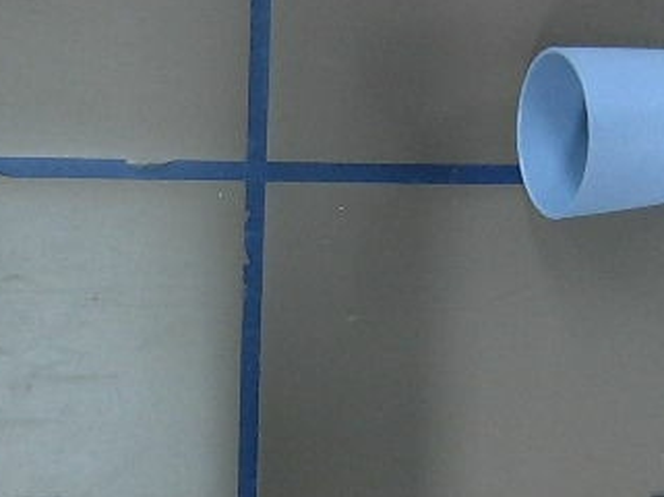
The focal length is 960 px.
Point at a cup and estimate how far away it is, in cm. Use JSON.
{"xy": [619, 127], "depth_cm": 41.6}
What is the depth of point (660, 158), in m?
0.426
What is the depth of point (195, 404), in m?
0.485
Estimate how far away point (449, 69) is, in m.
0.484
